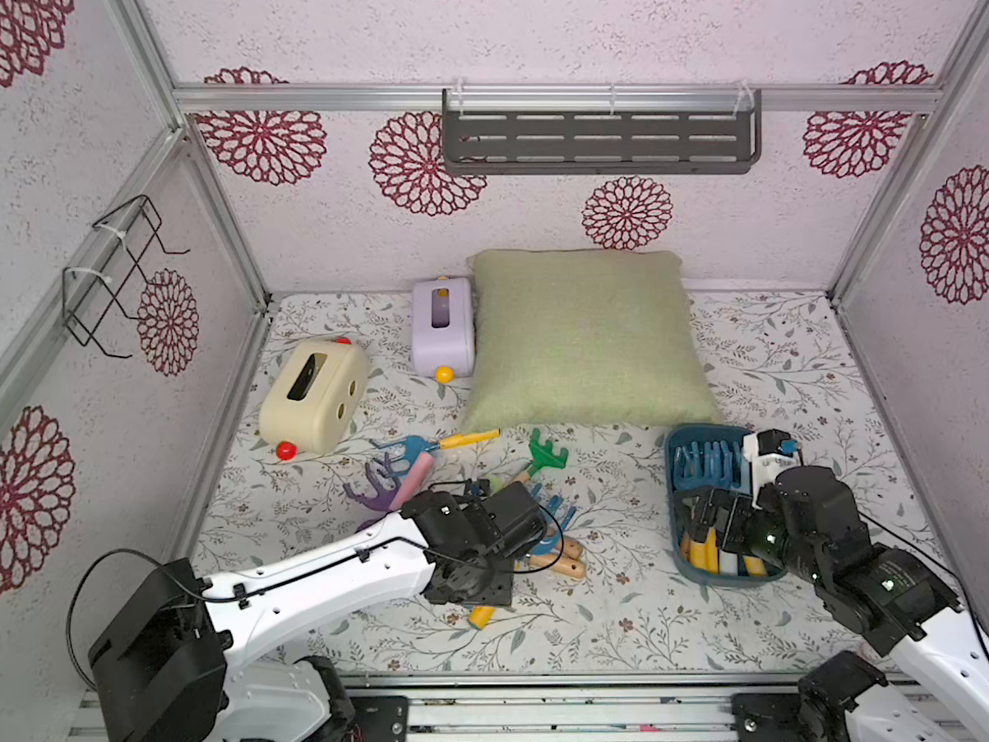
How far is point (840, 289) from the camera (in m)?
1.254
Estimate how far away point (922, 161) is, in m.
1.019
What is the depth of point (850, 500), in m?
0.576
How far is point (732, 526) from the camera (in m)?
0.683
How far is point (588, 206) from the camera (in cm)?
114.2
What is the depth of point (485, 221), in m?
1.160
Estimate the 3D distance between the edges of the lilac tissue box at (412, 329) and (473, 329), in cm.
10.8
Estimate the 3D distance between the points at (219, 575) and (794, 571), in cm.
53.6
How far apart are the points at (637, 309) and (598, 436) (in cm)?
22.3
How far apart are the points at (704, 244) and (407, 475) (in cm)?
71.9
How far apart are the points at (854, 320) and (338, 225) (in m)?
1.051
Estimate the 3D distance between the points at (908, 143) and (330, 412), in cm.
104.5
